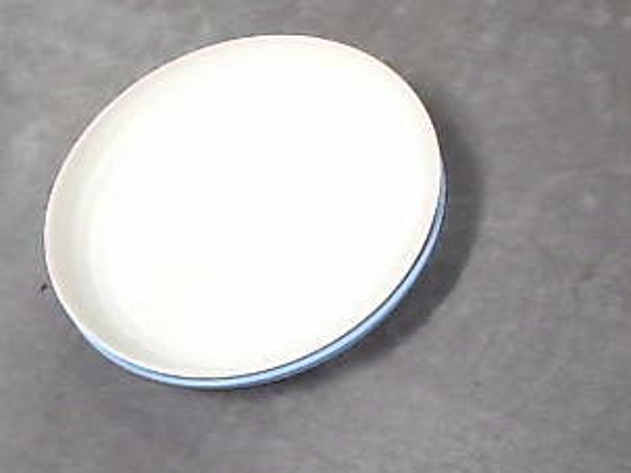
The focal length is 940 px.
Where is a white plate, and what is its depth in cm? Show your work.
Position in the image: (242, 207)
Edges: (61, 305), (430, 120)
Apparent size = √((430 − 61)² + (305 − 120)²) = 413 px
Physical size ≈ 19.9 cm
Depth = focal length × physical size / apparent size = 940 × 19.9 / 413 = 45.3 cm
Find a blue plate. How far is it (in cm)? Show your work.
Position in the image: (427, 240)
Edges: (61, 305), (431, 120)
Apparent size = √((431 − 61)² + (305 − 120)²) = 414 px
Physical size ≈ 19.9 cm
Depth = focal length × physical size / apparent size = 940 × 19.9 / 414 = 45.2 cm
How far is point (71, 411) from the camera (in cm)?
46.8
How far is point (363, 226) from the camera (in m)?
0.45
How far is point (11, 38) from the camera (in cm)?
64.1
